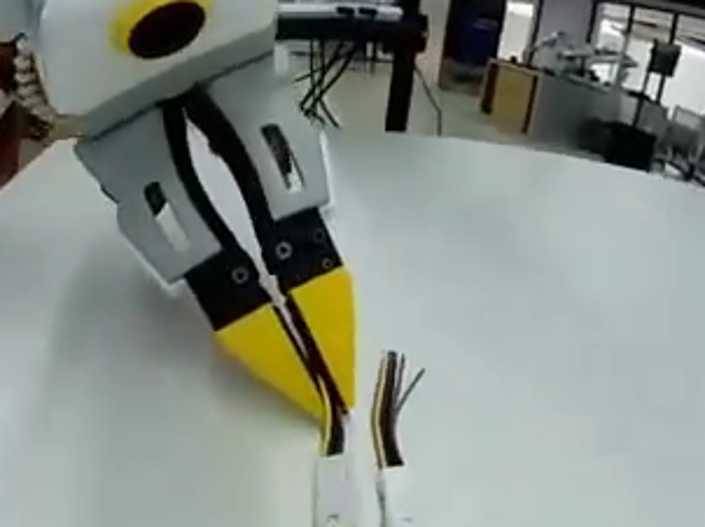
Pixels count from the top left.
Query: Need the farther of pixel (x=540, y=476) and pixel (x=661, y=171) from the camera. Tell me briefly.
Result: The farther one is pixel (x=661, y=171).
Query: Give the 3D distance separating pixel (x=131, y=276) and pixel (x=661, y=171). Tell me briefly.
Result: Around 5553 millimetres, point to point.
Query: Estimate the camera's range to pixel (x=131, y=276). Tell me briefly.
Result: It's 242 millimetres away.
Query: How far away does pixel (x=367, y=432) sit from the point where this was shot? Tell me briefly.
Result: The camera is 167 millimetres from pixel (x=367, y=432).
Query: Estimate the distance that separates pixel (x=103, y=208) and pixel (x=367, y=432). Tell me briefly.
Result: Roughly 257 millimetres in a straight line.
